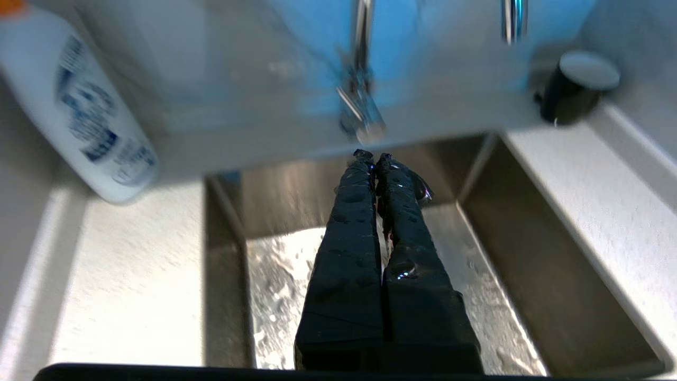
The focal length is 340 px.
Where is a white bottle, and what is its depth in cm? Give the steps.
Pixel: (80, 106)
Edge pixels: (37, 127), (109, 80)
Apparent size = sqrt((109 - 37)^2 + (127 - 80)^2) = 86 px
Real size: about 9.2 cm
Distance from the camera = focal length * real size / apparent size = 340 * 9.2 / 86 = 36.4 cm
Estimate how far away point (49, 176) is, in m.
0.451
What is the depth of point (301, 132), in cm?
54.8
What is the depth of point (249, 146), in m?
0.530
